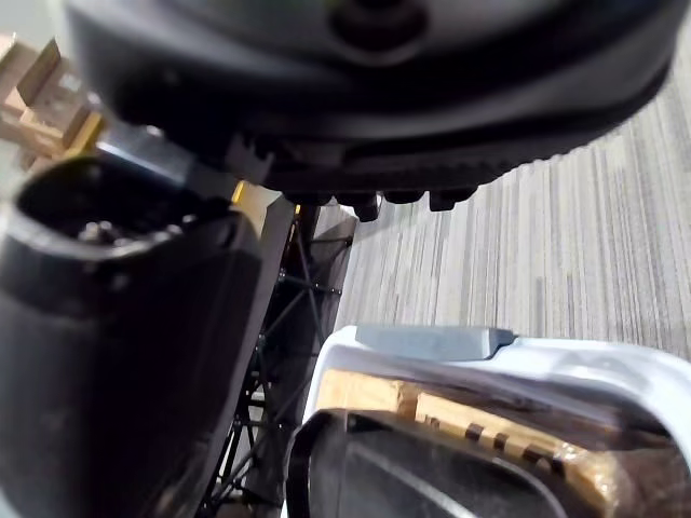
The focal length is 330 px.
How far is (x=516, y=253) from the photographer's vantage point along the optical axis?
0.846 m

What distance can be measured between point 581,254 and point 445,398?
66.4cm

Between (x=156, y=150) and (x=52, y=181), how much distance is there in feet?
0.054

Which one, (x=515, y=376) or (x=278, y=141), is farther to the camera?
(x=515, y=376)

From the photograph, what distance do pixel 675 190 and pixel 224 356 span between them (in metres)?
0.831

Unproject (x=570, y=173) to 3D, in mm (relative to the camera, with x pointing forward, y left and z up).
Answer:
(780, -526, 228)

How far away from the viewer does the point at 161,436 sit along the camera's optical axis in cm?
6.5

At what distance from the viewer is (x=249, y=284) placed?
0.072m

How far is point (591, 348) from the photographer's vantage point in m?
0.170

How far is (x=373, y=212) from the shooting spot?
0.107 meters

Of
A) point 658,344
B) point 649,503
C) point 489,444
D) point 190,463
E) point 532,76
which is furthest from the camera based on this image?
point 658,344

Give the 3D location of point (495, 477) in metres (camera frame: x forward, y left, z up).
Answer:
(0.160, -0.070, -0.102)

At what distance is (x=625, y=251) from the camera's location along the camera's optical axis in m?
0.638

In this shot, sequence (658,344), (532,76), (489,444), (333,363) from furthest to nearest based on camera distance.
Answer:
(658,344) → (333,363) → (489,444) → (532,76)

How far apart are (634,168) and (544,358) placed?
0.720 m

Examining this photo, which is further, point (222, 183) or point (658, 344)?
point (658, 344)

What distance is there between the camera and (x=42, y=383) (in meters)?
0.048

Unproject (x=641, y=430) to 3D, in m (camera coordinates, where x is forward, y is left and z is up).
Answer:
(0.151, -0.136, -0.076)

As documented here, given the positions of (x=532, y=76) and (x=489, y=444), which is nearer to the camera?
(x=532, y=76)

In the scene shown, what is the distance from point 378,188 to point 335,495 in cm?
28.3

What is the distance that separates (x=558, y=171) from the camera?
81.1cm

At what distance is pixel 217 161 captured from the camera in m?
0.061

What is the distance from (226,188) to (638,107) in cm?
8.4
